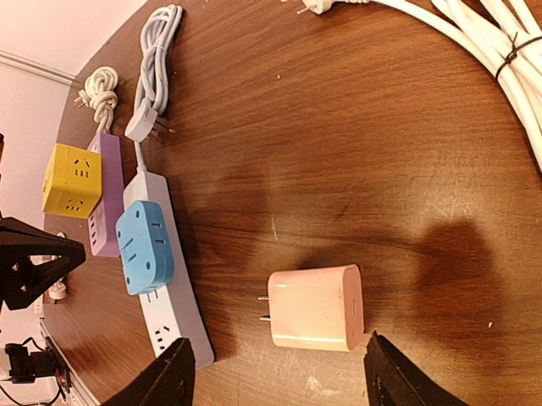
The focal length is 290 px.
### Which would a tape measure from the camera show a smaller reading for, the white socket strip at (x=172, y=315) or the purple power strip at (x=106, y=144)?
The white socket strip

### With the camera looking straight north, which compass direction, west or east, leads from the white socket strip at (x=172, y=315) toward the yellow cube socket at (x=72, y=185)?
West

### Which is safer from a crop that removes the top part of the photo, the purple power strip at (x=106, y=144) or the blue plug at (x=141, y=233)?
The blue plug

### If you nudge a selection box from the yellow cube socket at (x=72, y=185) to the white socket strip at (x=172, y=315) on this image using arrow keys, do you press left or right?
Right

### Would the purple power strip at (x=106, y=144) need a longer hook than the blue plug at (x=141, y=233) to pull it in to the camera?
Yes

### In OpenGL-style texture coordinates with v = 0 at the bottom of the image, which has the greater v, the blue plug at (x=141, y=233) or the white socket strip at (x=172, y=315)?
The blue plug

